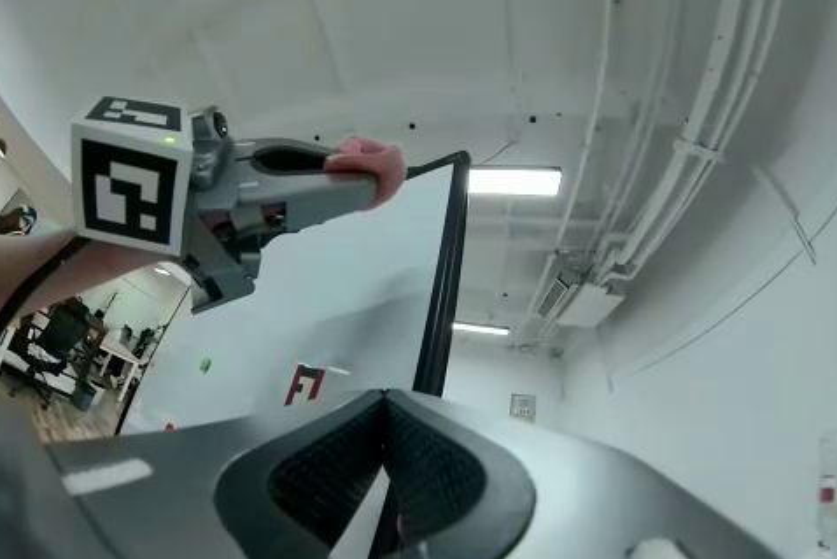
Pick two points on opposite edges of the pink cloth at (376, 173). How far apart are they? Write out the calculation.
True size ≈ 5.8 cm
Edge pixels: (343, 141), (396, 192)
Size in pixels = sqrt((396 - 343)^2 + (192 - 141)^2) = 74 px
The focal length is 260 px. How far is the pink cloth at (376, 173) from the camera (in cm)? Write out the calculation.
Depth = focal length * true size / size in pixels = 260 * 5.8 / 74 = 20.4 cm
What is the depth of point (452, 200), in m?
0.329
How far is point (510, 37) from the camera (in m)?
1.539
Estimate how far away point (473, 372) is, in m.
4.498
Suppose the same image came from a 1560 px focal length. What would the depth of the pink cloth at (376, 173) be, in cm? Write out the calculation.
Depth = focal length * true size / size in pixels = 1560 * 5.8 / 74 = 122.3 cm
